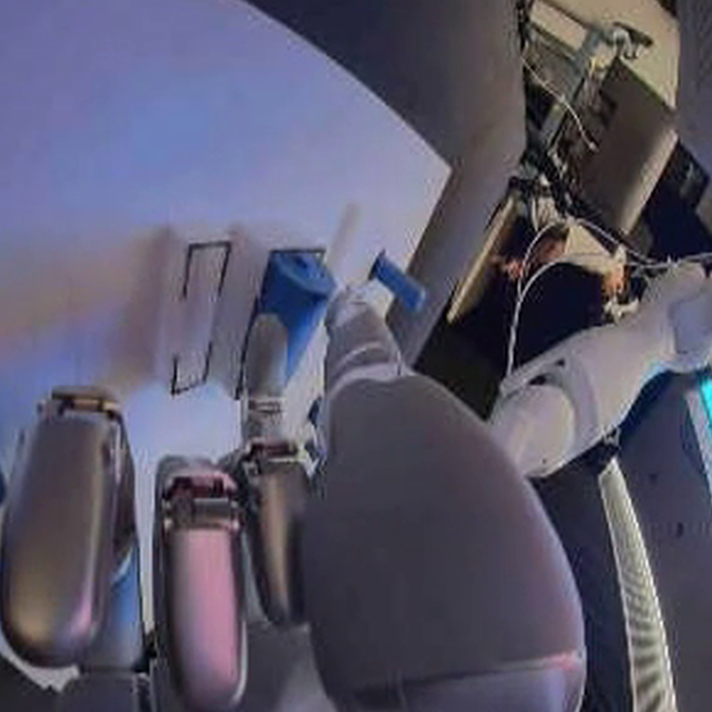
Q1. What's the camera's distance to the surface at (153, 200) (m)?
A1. 0.09m

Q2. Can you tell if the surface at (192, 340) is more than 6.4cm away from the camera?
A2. yes

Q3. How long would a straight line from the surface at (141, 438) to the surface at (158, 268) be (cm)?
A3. 7cm

